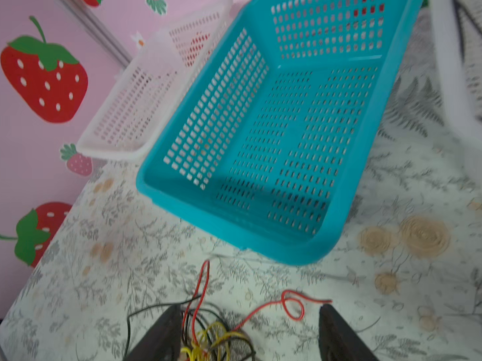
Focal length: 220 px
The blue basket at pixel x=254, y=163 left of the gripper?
no
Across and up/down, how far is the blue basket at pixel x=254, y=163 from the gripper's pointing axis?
right 0.4 inches, then down 1.2 inches
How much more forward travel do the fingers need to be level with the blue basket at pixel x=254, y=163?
10.5 inches
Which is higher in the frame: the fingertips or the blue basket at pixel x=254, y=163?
the blue basket at pixel x=254, y=163
